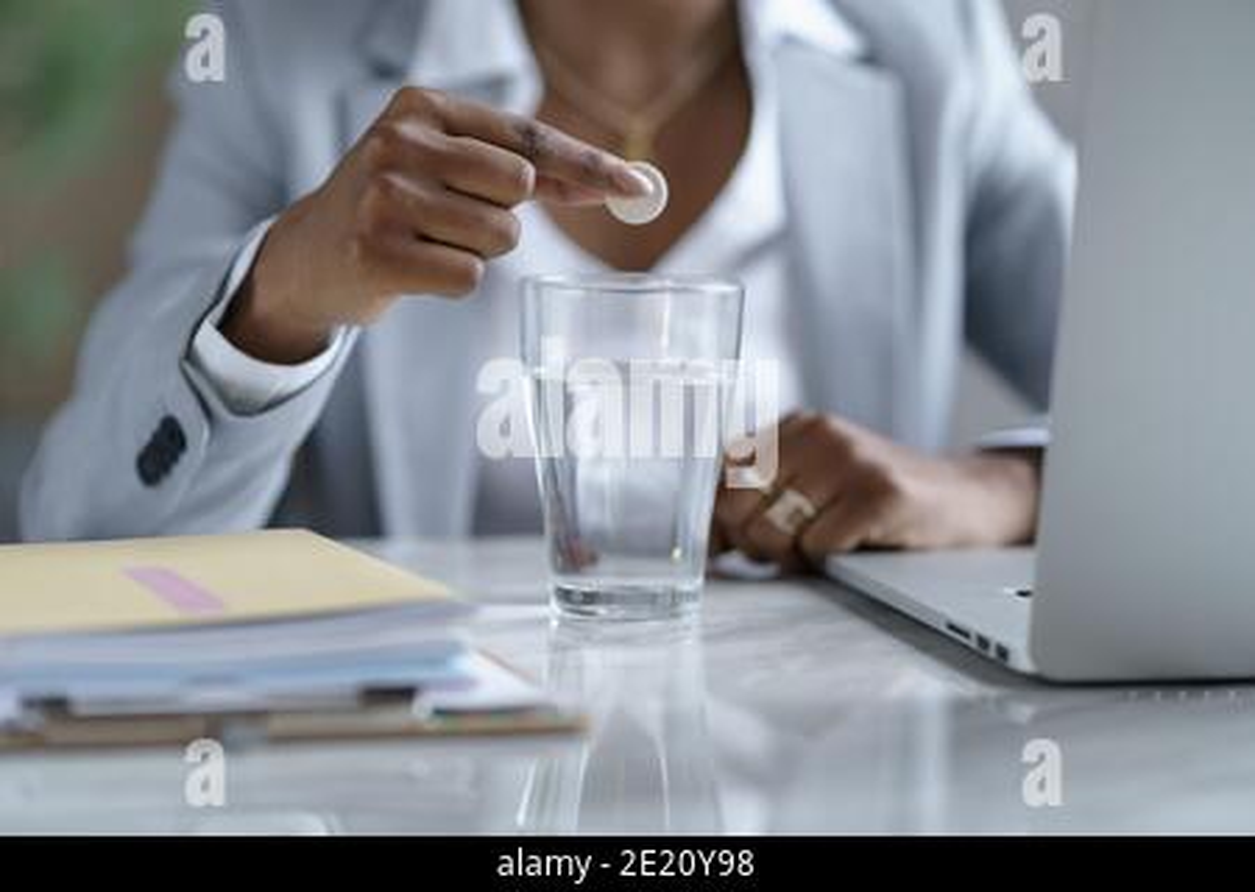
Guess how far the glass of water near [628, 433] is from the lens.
100.7 cm
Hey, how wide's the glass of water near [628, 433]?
6.9 cm
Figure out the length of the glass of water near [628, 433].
12.3 cm
